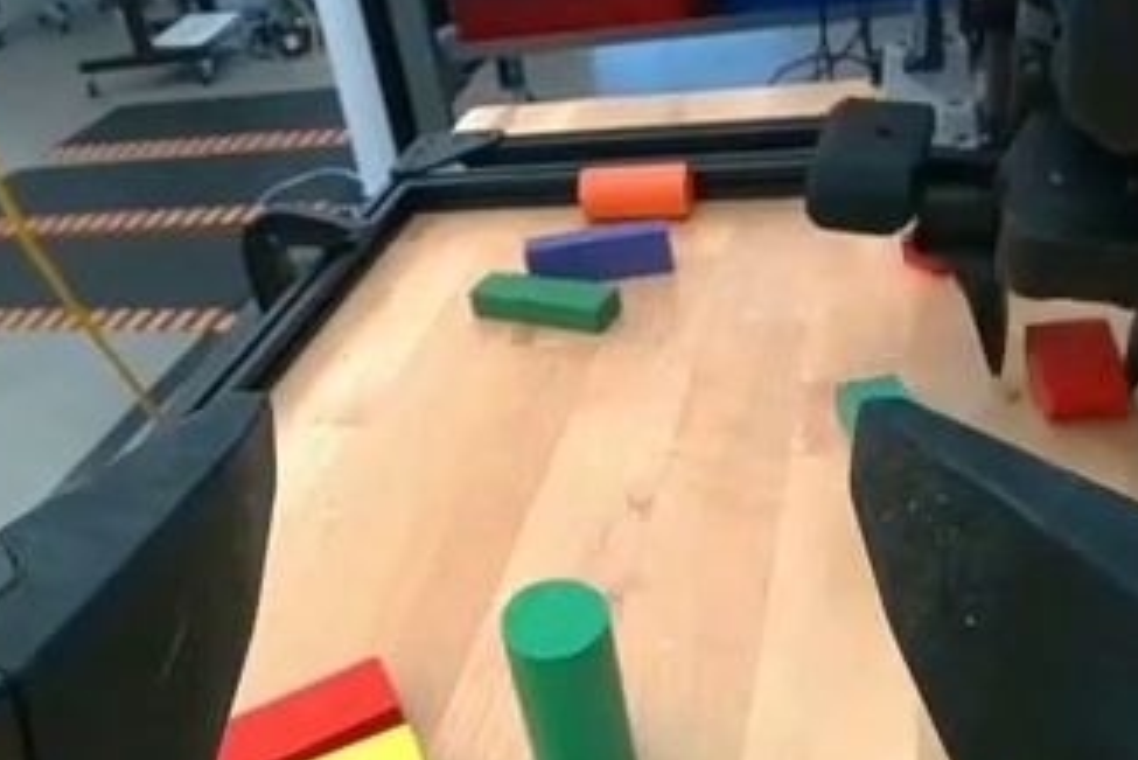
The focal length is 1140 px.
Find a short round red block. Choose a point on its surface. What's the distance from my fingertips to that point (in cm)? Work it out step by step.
Where the fingertips would meet: pixel (569, 465), depth ≈ 11.0 cm
Short round red block: pixel (1073, 358), depth ≈ 42.7 cm
Forward = object depth − fingertip depth = 42.7 − 11.0 = 31.7 cm
Right of the fingertips ≈ 22.0 cm
Down from the fingertips ≈ 1.6 cm
Straight-line distance = √(forward² + right² + down²) = √(31.7² + 22.0² + 1.6²) = 38.6 cm
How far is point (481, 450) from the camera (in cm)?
48.5
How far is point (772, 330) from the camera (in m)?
0.520
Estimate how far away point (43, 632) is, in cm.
6.4
